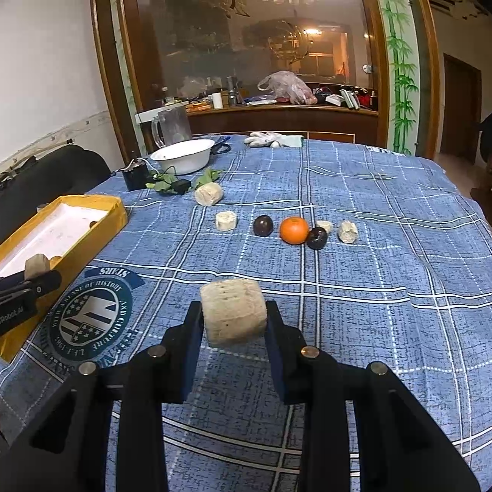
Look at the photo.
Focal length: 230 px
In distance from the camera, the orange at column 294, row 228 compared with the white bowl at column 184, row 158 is closer.
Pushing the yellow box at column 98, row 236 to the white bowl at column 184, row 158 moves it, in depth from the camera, farther
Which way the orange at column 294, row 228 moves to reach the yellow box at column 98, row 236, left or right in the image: left.
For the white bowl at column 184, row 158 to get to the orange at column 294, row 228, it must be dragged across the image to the right.
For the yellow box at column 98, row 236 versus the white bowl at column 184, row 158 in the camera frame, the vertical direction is down.
